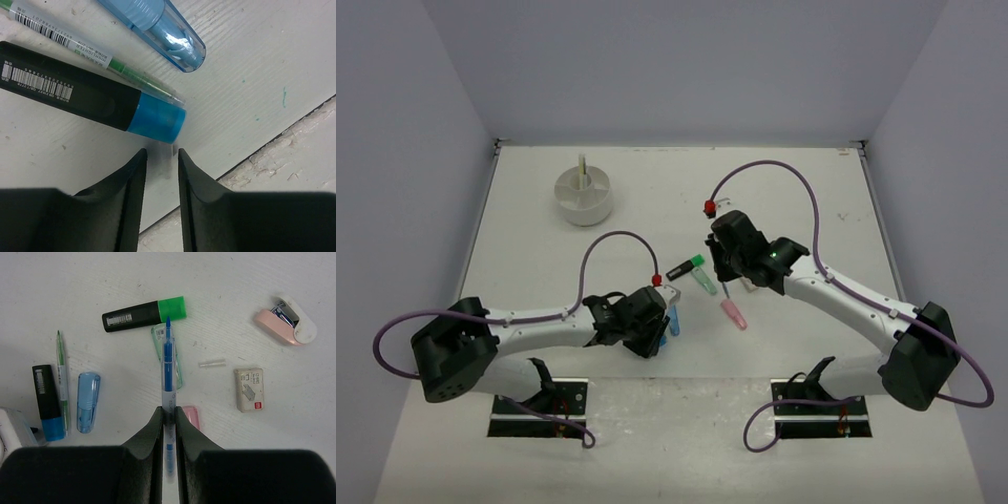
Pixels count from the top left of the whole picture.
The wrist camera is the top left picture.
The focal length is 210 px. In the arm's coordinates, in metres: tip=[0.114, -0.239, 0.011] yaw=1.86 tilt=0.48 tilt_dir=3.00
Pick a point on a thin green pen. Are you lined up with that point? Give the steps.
Thin green pen: pixel (79, 44)
Going straight down, the gripper lands at: (158, 156)
Error right in the picture: about -0.042 m
Error up in the picture: about 0.078 m
Picture right, in the arm's axes = (cos(yaw), sin(yaw)) = (cos(1.86), sin(1.86)) = (-0.285, 0.958)
Picture up, in the arm's axes = (-sin(yaw), cos(yaw)) = (-0.958, -0.285)
Move = error right * picture right + error up * picture up = -0.042 * (-0.285, 0.958) + 0.078 * (-0.958, -0.285) = (-0.063, -0.062) m
New position = tip + move = (0.114, -0.239) + (-0.063, -0.062) = (0.051, -0.301) m
Length of the move = sqrt((-0.063)^2 + (-0.062)^2) = 0.088 m
Lined up (within 0.02 m)? 0.088 >= 0.02, so no
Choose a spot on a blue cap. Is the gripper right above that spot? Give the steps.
Blue cap: pixel (158, 118)
Going straight down, the gripper lands at: (158, 156)
Error right in the picture: about -0.003 m
Error up in the picture: about 0.036 m
Picture right, in the arm's axes = (cos(yaw), sin(yaw)) = (cos(1.86), sin(1.86)) = (-0.285, 0.958)
Picture up, in the arm's axes = (-sin(yaw), cos(yaw)) = (-0.958, -0.285)
Move = error right * picture right + error up * picture up = -0.003 * (-0.285, 0.958) + 0.036 * (-0.958, -0.285) = (-0.034, -0.013) m
New position = tip + move = (0.114, -0.239) + (-0.034, -0.013) = (0.080, -0.252) m
Length of the move = sqrt((-0.034)^2 + (-0.013)^2) = 0.036 m
Lined up (within 0.02 m)? 0.036 >= 0.02, so no
